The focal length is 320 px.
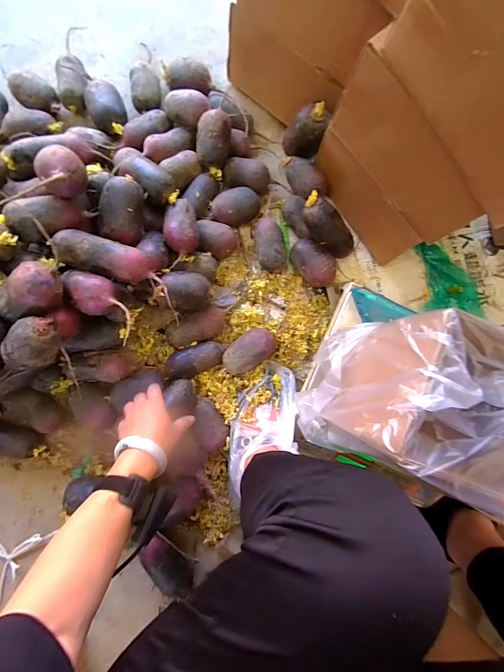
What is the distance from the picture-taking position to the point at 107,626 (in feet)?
1.86

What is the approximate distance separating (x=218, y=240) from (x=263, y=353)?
0.739 ft

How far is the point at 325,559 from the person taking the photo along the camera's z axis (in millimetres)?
198

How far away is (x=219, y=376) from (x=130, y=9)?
2.665 ft

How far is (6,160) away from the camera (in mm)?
553

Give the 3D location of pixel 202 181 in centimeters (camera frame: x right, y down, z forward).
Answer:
(-9.4, -29.3, 60.6)

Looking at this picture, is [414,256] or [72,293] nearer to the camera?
[72,293]

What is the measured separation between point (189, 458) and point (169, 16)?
912 mm

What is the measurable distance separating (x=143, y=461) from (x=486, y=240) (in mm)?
800

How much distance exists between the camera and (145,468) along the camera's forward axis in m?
0.41

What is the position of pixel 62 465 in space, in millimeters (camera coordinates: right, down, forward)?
(-348, 236, 584)

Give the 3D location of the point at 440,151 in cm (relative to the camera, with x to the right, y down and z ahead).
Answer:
(23.6, -23.1, 40.0)

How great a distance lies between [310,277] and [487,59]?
35.3cm

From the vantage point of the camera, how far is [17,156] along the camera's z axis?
0.54 m

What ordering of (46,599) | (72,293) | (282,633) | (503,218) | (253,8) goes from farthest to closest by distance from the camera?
1. (253,8)
2. (72,293)
3. (503,218)
4. (46,599)
5. (282,633)

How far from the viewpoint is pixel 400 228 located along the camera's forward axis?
1.802ft

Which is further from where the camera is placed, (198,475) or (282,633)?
(198,475)

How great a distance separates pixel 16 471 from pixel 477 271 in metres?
1.00

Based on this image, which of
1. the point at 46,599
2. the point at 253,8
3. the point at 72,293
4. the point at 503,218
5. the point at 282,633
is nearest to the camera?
the point at 282,633

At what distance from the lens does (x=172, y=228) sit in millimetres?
542

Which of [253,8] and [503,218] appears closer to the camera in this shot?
[503,218]

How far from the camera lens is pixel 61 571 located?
297 mm

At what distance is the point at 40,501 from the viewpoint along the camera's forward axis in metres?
0.58
